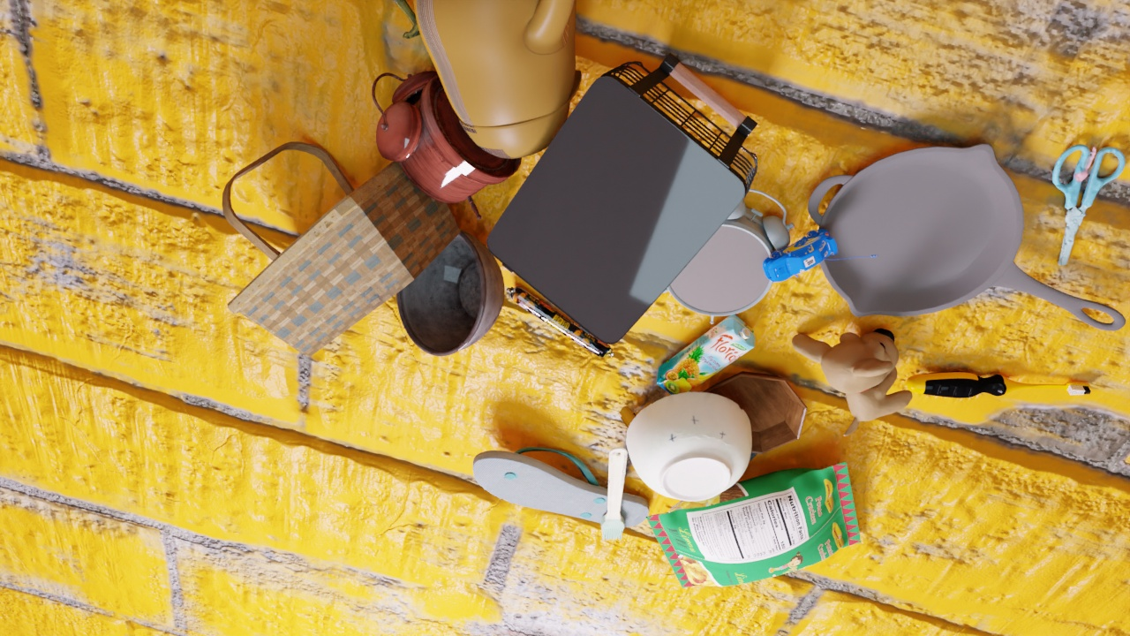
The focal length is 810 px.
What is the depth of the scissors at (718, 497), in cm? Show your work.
Edge pixels: (670, 510), (755, 453)
True span parallel to the image plane ~ 13.5 cm
Span in the image = sqrt((755 - 670)**2 + (510 - 453)**2) = 102 px
Distance = focal length * true span / span in the image = 810 * 13.5 / 102 = 107.2 cm
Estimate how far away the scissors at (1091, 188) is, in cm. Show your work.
Edge pixels: (1123, 154), (1058, 263)
True span parallel to the image plane ~ 12.4 cm
Span in the image = sqrt((1123 - 1058)**2 + (263 - 154)**2) = 127 px
Distance = focal length * true span / span in the image = 810 * 12.4 / 127 = 79.1 cm
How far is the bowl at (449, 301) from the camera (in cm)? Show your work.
Edge pixels: (412, 340), (495, 258)
True span parallel to the image plane ~ 13.1 cm
Span in the image = sqrt((495 - 412)**2 + (340 - 258)**2) = 117 px
Distance = focal length * true span / span in the image = 810 * 13.1 / 117 = 90.7 cm
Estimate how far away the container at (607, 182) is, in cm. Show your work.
Edge pixels: (722, 99), (555, 306)
True span parallel to the image plane ~ 25.5 cm
Span in the image = sqrt((722 - 555)**2 + (306 - 99)**2) = 266 px
Distance = focal length * true span / span in the image = 810 * 25.5 / 266 = 77.7 cm
